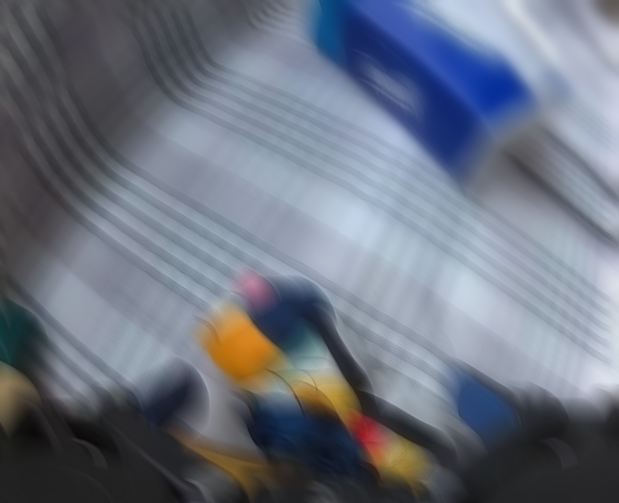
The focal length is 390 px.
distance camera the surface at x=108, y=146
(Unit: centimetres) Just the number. 20.3
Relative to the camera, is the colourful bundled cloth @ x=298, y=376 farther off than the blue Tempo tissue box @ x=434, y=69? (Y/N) N
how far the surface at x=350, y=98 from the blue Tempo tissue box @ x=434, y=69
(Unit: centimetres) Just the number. 7.2
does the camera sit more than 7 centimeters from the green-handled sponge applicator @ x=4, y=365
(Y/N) Y
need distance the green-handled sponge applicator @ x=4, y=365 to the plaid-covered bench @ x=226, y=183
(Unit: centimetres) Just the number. 15.2
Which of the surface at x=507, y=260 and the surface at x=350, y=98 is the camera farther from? surface at x=350, y=98
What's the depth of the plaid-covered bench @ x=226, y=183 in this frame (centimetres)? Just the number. 20.9
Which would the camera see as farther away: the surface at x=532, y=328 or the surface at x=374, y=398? surface at x=532, y=328
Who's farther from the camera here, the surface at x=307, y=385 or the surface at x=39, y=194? surface at x=39, y=194
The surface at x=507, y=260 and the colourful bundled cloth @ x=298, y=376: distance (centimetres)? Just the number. 14.5
